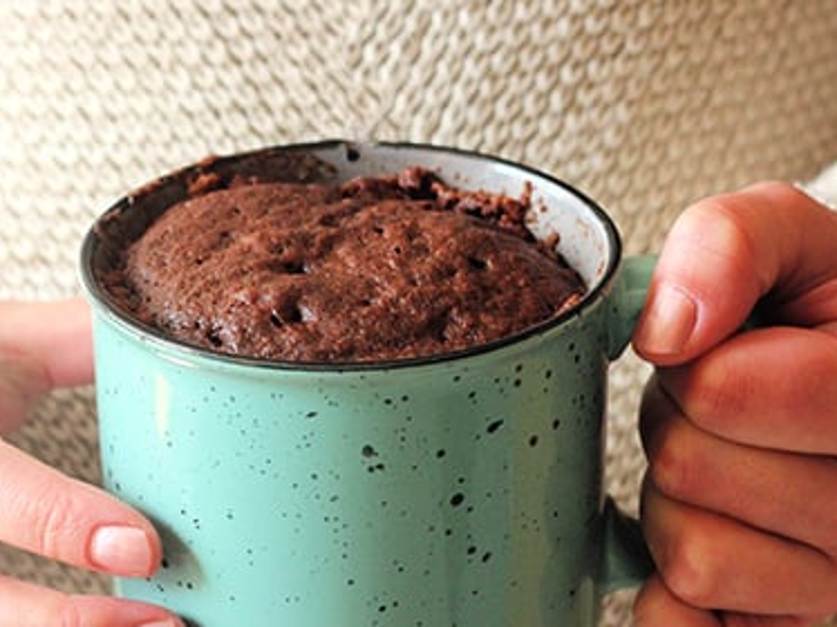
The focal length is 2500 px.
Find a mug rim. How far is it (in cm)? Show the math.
Location: (316, 151)
Edge pixels: (79, 258), (621, 245)
Span in the image = sqrt((621 - 79)^2 + (258 - 245)^2) = 542 px
Real span ≈ 9.7 cm
Depth = focal length * real span / span in the image = 2500 * 9.7 / 542 = 44.7 cm
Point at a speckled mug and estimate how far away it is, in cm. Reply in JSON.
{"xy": [377, 496], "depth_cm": 40.4}
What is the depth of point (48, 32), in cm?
55.8
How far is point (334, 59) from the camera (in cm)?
55.6
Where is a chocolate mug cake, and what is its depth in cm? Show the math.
Location: (341, 265)
Edge pixels: (113, 265), (582, 283)
Span in the image = sqrt((582 - 113)^2 + (283 - 265)^2) = 469 px
Real span ≈ 8.1 cm
Depth = focal length * real span / span in the image = 2500 * 8.1 / 469 = 43.2 cm
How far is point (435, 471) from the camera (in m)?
0.404
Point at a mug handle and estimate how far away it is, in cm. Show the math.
Location: (621, 522)
Edge pixels: (616, 590), (629, 258)
Span in the image = sqrt((629 - 616)^2 + (590 - 258)^2) = 332 px
Real span ≈ 6.1 cm
Depth = focal length * real span / span in the image = 2500 * 6.1 / 332 = 45.9 cm
